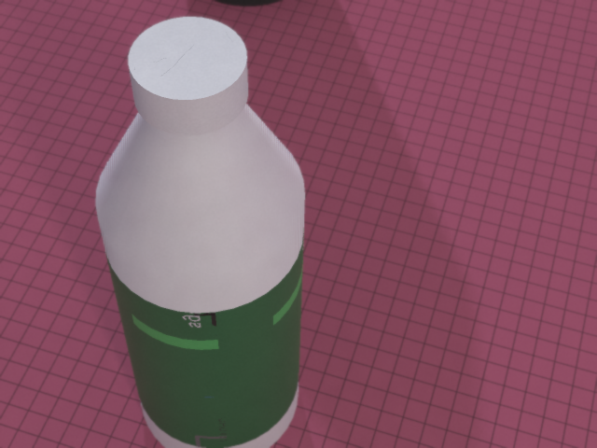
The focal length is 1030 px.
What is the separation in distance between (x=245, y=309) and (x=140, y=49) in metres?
0.085

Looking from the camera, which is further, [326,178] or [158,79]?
[326,178]

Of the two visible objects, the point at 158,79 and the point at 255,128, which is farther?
the point at 255,128

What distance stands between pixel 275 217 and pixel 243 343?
5.0 centimetres

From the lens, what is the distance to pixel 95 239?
446 millimetres

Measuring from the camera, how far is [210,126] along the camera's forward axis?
260 millimetres

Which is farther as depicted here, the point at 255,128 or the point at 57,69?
the point at 57,69

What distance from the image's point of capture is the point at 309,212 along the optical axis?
0.457 metres

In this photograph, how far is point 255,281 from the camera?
294 mm

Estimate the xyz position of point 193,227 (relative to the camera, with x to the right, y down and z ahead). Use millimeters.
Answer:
(-28, 1, 277)

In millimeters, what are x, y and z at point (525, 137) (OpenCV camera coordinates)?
(108, -41, 486)

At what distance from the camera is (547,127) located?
19.29 inches

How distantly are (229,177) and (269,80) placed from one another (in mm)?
239

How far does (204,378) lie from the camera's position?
0.330m

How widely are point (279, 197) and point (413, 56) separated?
9.83 inches

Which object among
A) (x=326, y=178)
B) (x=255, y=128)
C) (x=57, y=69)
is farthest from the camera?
(x=57, y=69)

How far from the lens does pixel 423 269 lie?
439 mm

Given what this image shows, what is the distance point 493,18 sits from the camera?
0.536 meters

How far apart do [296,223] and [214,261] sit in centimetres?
2.8

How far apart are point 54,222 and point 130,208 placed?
180 millimetres

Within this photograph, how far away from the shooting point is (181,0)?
0.540 meters

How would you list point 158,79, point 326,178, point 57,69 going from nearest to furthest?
point 158,79 → point 326,178 → point 57,69

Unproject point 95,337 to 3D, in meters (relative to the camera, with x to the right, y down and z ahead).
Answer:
(-0.082, 0.046, 0.417)
